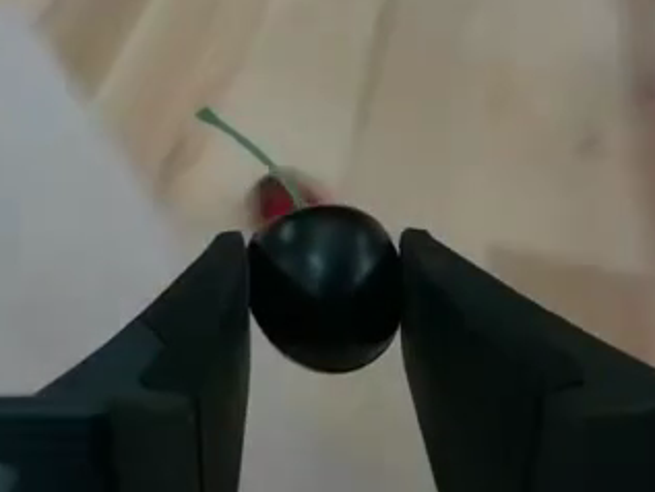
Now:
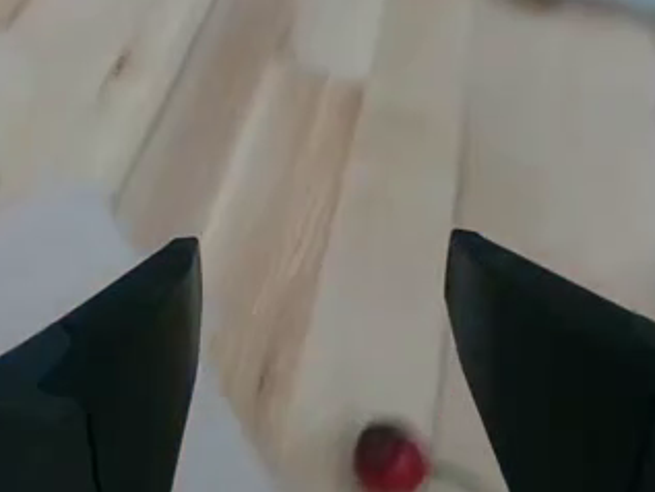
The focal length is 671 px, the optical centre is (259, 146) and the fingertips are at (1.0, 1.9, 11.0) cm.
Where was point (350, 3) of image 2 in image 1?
out of view
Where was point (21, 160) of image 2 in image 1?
out of view
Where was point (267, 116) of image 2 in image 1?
out of view
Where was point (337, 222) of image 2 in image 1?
[259, 32]
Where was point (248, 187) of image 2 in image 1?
[172, 8]
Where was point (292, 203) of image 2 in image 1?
[215, 20]
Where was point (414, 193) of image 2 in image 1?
[340, 7]
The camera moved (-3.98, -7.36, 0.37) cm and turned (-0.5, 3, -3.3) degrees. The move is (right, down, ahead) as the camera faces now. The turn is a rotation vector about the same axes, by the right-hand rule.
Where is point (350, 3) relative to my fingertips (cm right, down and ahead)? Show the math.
In image 1: out of view, so can't triangulate
Estimated depth ≈ 32.9 cm
Right of the camera = (x - centre x) * depth / focal length = (350 - 259) * 32.9 / 671 = 4.5 cm
Down from the camera = (y - centre y) * depth / focal length = (3 - 146) * 32.9 / 671 = -7.0 cm
Offset = (right, down, depth) - fingertips = (4.5, -7.0, 32.9) - (1.0, 1.9, 11.0) = (3.5, -8.9, 21.9) cm
Is that point where the fingertips would close? no
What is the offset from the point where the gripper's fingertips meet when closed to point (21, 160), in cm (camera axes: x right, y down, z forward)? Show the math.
In image 1: out of view, so can't triangulate
Estimated depth ≈ 25.0 cm
Right of the camera = (x - centre x) * depth / focal length = (21 - 259) * 25.0 / 671 = -8.9 cm
Down from the camera = (y - centre y) * depth / focal length = (160 - 146) * 25.0 / 671 = 0.5 cm
Offset = (right, down, depth) - fingertips = (-8.9, 0.5, 25.0) - (1.0, 1.9, 11.0) = (-9.9, -1.4, 14.0) cm
Is that point where the fingertips would close? no
